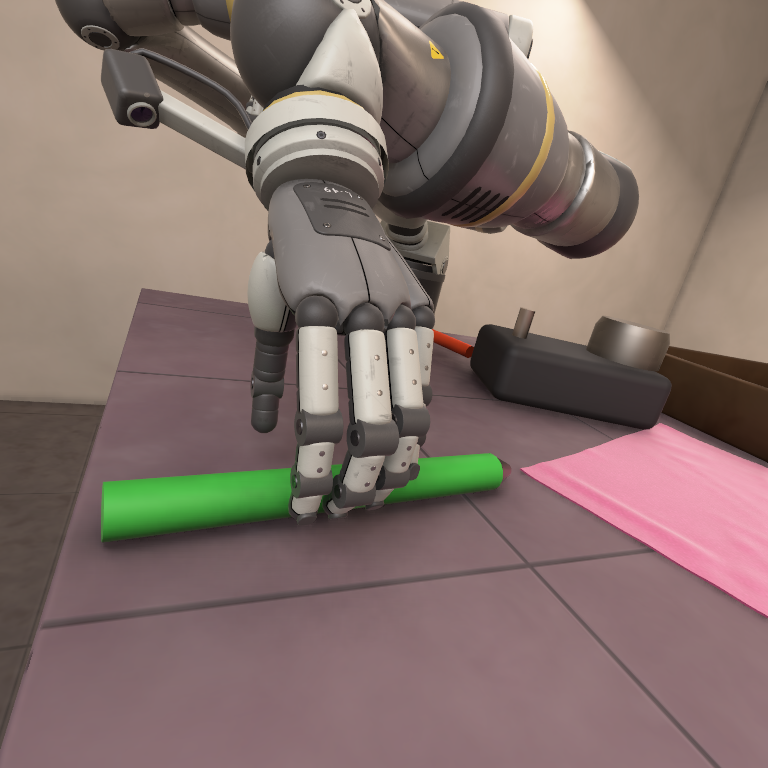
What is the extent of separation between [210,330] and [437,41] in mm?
324

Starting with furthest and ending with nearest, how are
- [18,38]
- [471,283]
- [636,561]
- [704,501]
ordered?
1. [471,283]
2. [18,38]
3. [704,501]
4. [636,561]

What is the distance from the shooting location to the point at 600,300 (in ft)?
8.482

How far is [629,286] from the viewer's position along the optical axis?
263.1 centimetres

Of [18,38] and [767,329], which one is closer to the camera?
[18,38]

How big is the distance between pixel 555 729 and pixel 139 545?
155 millimetres

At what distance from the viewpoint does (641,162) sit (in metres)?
2.349

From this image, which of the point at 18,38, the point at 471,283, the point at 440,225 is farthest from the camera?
the point at 471,283

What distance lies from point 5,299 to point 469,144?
6.078ft

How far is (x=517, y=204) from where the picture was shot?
307 millimetres

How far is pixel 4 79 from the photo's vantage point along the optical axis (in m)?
1.363

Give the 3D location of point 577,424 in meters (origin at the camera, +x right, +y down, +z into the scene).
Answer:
(0.188, 0.039, 0.454)

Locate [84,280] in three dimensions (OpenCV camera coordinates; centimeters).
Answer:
(-104.0, -35.9, 162.1)

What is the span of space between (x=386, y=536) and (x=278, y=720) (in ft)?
0.315

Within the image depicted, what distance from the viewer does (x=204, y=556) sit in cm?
17.8

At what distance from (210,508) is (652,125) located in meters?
2.848

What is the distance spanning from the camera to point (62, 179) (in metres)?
1.497

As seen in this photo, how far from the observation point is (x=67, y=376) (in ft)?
5.608

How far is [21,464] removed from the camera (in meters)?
1.345

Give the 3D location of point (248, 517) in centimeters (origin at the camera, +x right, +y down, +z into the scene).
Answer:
(-5.6, 5.5, 19.4)

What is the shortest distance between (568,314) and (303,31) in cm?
255.9

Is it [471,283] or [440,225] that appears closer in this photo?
[440,225]

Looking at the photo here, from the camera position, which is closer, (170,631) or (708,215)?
(170,631)
